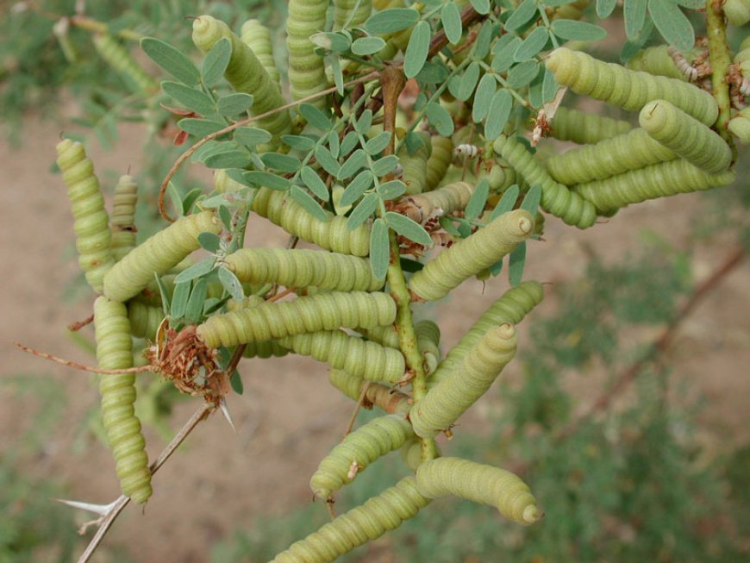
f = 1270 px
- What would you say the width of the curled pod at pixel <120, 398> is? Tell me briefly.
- Just about 6 mm.
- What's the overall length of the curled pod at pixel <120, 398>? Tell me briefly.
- It measures roughly 41 mm.
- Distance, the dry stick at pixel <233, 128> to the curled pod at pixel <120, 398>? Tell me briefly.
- Close to 57 mm.
